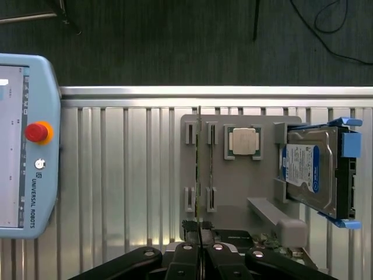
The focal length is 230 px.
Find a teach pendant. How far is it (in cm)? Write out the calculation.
Pixel: (27, 140)
Edge pixels: (30, 55), (30, 238)
Apparent size = 238 - 55 = 183 px
Real size ≈ 29.3 cm
Distance from the camera = focal length · real size / apparent size = 230 · 29.3 / 183 = 36.8 cm
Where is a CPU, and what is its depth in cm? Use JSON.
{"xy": [243, 141], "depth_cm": 37.8}
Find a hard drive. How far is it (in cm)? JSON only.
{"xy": [308, 169], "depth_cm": 29.8}
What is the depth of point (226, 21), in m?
1.248
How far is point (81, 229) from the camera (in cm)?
39.8
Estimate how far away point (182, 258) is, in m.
0.096
